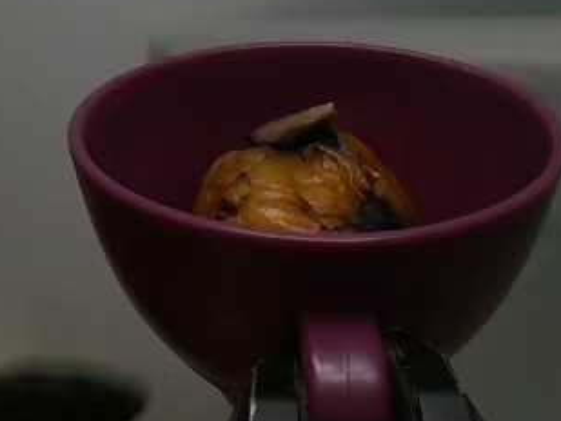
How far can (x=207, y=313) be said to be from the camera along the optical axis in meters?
0.117

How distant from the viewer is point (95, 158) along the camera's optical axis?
0.148 meters

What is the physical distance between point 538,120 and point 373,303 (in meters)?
0.062

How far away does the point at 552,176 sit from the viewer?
4.76 inches

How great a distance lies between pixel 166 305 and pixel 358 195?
0.162ft

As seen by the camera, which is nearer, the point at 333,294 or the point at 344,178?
the point at 333,294

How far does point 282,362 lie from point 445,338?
1.67 inches

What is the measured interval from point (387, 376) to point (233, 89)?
108mm

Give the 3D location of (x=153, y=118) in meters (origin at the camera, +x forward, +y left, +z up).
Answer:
(0.172, 0.030, 0.021)

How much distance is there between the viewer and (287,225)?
0.141 m

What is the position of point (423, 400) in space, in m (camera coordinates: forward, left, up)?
(0.083, -0.016, -0.021)

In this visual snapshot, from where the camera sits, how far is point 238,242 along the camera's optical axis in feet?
0.335

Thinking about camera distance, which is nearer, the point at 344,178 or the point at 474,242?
the point at 474,242

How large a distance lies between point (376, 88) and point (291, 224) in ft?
0.185

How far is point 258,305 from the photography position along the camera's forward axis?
11.0cm

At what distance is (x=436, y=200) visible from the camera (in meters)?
0.174

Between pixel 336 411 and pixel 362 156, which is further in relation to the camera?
pixel 362 156

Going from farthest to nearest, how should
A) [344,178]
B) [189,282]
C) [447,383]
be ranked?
[344,178] → [189,282] → [447,383]

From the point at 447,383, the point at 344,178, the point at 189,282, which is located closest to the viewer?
the point at 447,383

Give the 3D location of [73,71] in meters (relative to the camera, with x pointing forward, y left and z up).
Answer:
(0.325, 0.091, 0.061)

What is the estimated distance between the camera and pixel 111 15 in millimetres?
329

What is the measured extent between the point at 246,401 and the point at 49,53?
269mm

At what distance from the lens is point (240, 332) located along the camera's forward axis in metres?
0.116
